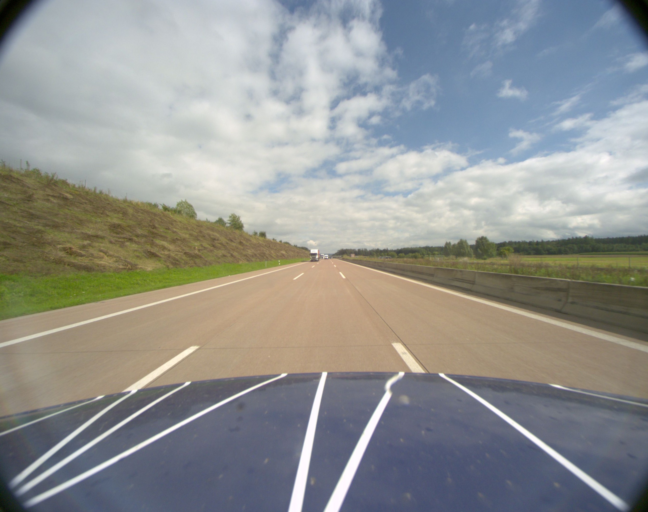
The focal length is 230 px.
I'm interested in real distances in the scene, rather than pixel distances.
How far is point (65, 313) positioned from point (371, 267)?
2579cm

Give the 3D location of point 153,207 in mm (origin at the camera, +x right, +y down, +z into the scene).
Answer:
(-26065, -7776, 34558)

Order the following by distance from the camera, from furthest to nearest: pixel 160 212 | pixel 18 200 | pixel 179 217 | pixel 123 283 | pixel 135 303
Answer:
pixel 179 217
pixel 160 212
pixel 18 200
pixel 123 283
pixel 135 303

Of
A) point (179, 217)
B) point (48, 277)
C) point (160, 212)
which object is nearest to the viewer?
point (48, 277)

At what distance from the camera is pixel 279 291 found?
36.9 feet

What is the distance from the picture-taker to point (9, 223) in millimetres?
13489

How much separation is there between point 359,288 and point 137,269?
1691cm

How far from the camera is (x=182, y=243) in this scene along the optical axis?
28023 millimetres

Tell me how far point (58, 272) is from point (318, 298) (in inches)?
576

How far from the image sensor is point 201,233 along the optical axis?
3858 cm

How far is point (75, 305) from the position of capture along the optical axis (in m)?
8.37

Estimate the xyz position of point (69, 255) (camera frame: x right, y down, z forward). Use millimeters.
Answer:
(-15761, -204, 13996)

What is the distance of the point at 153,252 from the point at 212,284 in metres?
10.6

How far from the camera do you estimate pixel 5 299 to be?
29.8ft

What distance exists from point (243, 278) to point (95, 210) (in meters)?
17.1

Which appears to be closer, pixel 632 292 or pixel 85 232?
pixel 632 292

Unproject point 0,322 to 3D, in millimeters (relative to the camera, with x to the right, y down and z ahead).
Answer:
(-9148, 1811, 6414)

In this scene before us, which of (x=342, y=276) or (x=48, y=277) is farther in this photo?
(x=342, y=276)

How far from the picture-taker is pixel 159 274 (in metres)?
18.4

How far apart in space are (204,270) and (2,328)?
18609 mm

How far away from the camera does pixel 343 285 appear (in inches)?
499

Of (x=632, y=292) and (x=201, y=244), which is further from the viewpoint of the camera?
(x=201, y=244)

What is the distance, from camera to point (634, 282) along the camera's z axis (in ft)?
18.8
